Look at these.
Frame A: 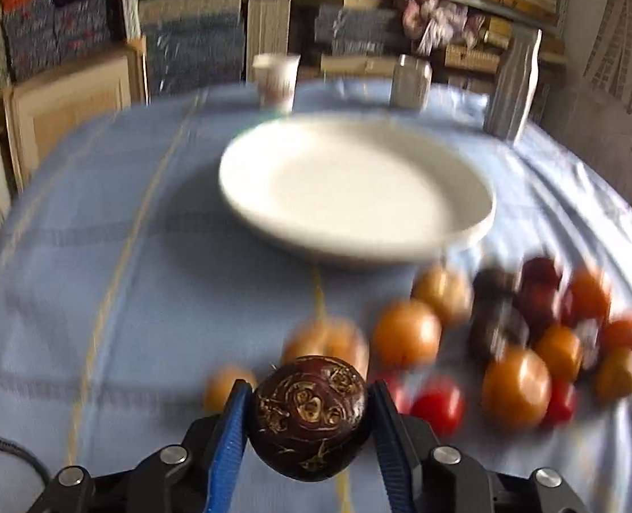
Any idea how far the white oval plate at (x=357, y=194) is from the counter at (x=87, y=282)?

9.9 inches

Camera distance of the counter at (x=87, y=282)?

9.4 inches

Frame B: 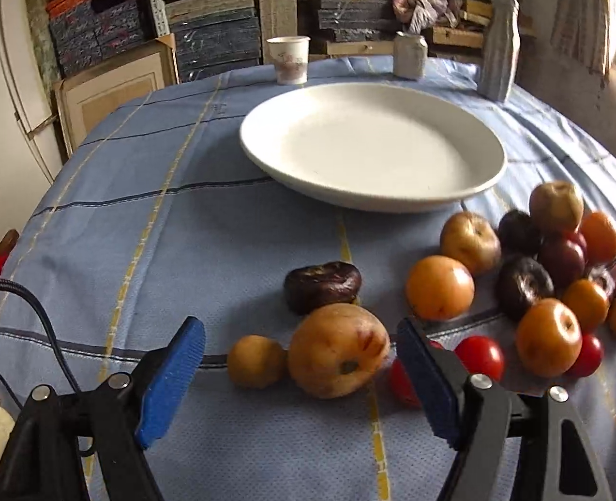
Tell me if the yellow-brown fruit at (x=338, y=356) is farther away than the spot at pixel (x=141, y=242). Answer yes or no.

no

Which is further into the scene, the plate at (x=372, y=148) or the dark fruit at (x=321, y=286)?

the plate

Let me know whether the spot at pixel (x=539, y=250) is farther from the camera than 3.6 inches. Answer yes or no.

yes

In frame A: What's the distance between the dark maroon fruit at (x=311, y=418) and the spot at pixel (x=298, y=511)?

3.4 inches

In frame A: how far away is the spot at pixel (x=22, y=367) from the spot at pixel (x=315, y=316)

8.6 inches

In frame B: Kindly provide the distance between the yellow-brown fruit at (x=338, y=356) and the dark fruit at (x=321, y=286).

1.7 inches

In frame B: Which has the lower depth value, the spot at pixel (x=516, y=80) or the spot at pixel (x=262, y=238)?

the spot at pixel (x=262, y=238)

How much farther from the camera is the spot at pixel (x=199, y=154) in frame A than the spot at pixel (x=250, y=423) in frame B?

10.7 inches

